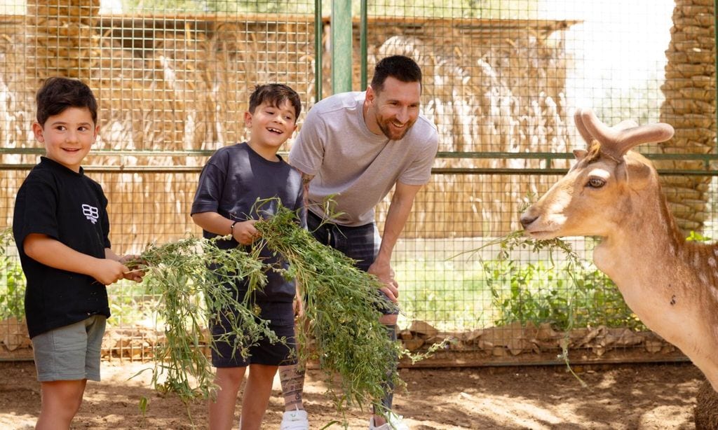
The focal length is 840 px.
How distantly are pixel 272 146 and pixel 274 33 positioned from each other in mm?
3032

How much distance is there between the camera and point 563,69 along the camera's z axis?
838 cm

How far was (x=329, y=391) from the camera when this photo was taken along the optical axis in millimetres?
3705

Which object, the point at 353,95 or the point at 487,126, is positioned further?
the point at 487,126

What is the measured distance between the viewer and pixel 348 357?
11.8 ft

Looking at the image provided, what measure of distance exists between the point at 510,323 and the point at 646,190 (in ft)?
9.72

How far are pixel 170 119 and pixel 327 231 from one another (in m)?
3.24

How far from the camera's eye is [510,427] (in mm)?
5426

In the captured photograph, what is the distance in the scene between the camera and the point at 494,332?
6973 millimetres

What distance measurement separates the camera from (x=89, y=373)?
11.1 feet

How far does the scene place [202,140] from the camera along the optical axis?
292 inches

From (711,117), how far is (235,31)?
448cm

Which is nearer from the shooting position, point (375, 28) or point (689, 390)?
point (689, 390)

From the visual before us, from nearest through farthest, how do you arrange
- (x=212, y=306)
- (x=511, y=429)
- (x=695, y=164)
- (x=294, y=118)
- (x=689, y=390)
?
1. (x=212, y=306)
2. (x=294, y=118)
3. (x=511, y=429)
4. (x=689, y=390)
5. (x=695, y=164)

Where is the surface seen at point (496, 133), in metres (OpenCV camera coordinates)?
(1.36, -0.81, 8.37)

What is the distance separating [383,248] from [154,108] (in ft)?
10.8

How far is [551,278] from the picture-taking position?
272 inches

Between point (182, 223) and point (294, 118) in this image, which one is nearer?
point (294, 118)

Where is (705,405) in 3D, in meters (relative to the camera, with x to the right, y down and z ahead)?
(2.09, 1.15, 5.08)

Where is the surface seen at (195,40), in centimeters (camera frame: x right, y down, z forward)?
(-130, -138, 668)

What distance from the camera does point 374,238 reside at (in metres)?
4.82

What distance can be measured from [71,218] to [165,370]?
3.12 meters

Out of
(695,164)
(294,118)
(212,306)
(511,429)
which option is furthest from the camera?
(695,164)
